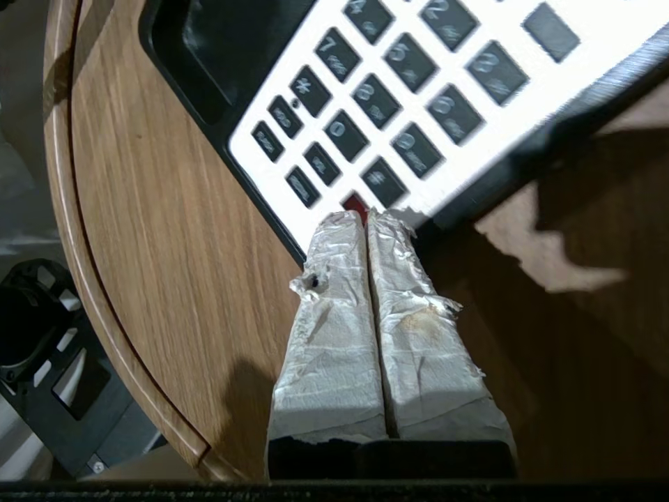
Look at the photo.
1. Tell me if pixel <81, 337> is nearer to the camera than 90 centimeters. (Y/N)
Y
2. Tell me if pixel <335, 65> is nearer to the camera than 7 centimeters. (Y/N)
N
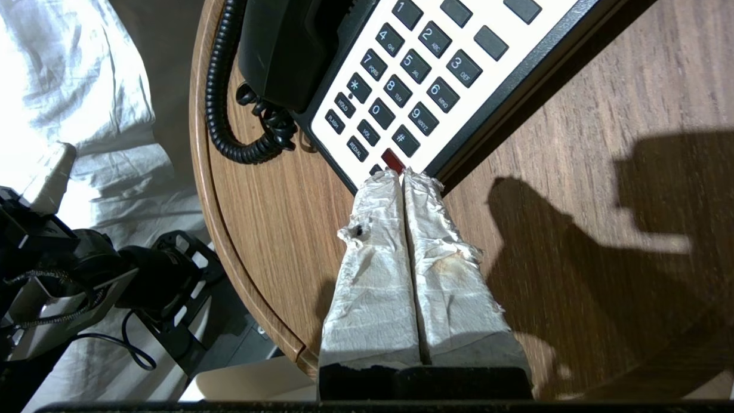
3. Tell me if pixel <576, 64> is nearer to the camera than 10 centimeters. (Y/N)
N
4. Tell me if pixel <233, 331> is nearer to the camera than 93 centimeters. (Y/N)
Y
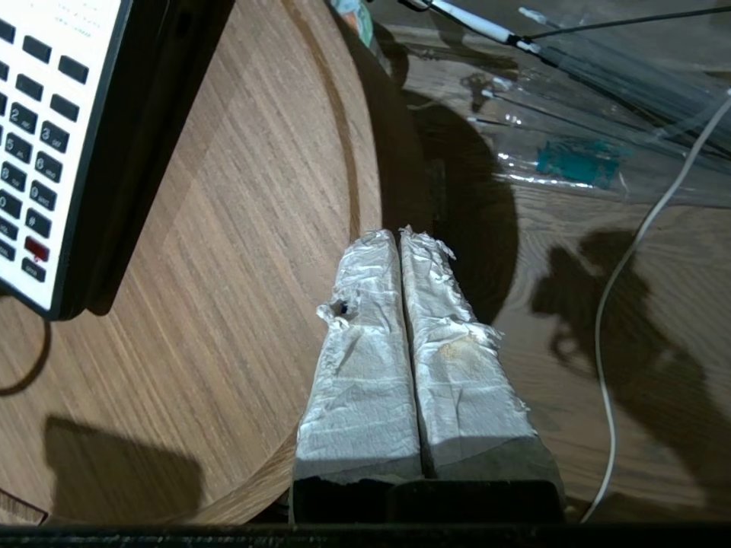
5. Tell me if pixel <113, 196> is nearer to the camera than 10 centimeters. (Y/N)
N
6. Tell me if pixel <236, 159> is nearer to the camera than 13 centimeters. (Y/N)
N
